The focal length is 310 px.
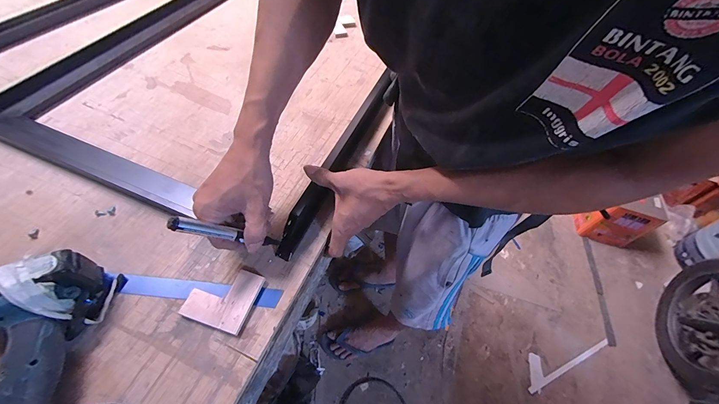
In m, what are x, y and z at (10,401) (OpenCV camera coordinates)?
(-0.297, 0.170, 0.270)

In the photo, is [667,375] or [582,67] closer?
[582,67]

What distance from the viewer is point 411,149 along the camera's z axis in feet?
1.433

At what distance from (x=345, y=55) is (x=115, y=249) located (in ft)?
1.847

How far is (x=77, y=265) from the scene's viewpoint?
1.072ft

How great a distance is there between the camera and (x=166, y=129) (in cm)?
52.3

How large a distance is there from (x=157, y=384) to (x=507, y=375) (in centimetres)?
116.4

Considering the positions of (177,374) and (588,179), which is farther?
(177,374)

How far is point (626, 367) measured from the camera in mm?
1158

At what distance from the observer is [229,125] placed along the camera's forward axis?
1.788ft

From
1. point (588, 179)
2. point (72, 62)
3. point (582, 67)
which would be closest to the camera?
point (582, 67)

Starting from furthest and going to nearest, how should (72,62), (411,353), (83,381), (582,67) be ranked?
(411,353), (72,62), (83,381), (582,67)

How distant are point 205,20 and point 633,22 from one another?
0.798 m

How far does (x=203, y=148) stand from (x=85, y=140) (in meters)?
0.179

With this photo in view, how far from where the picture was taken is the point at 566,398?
1.076 m

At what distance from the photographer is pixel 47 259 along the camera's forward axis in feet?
1.021

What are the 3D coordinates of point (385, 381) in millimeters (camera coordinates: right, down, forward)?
(90, 604, 1047)

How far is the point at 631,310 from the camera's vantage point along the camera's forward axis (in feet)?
4.344

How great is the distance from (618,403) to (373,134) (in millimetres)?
1319

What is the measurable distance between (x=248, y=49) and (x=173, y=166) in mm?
328

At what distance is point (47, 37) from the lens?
61.2cm

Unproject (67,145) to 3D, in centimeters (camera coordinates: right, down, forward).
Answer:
(-44.7, -8.7, 48.5)

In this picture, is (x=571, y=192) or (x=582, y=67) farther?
(x=571, y=192)
